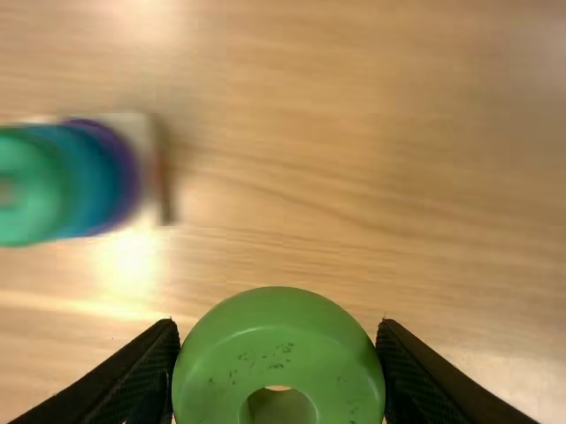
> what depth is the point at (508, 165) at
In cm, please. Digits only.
24.4
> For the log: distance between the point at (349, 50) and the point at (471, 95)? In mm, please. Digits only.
90
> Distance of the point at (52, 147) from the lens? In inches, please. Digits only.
6.7
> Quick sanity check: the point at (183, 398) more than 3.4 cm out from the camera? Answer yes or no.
Yes.
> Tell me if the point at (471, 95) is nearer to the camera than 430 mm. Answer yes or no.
Yes.
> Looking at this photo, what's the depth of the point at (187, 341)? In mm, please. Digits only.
84
